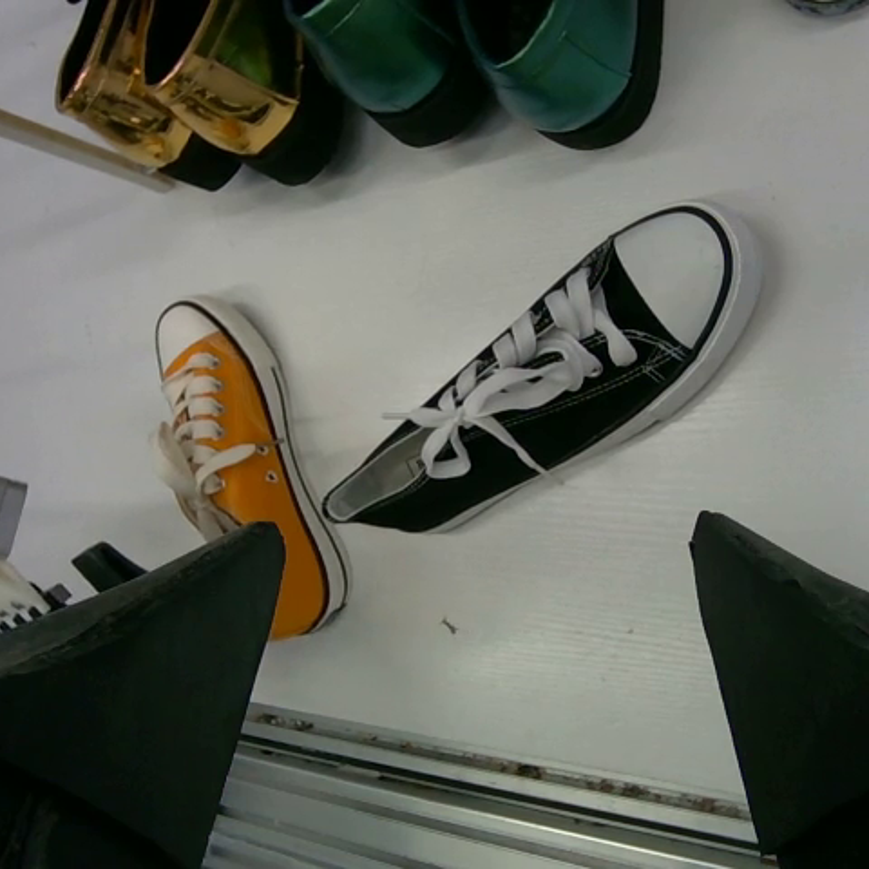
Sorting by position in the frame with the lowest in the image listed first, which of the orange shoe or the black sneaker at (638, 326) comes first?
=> the orange shoe
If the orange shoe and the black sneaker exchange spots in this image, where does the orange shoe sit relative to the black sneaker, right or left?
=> right
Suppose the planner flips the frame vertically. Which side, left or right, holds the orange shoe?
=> left
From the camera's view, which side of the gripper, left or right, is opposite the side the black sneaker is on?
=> left
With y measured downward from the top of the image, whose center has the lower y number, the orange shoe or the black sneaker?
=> the black sneaker
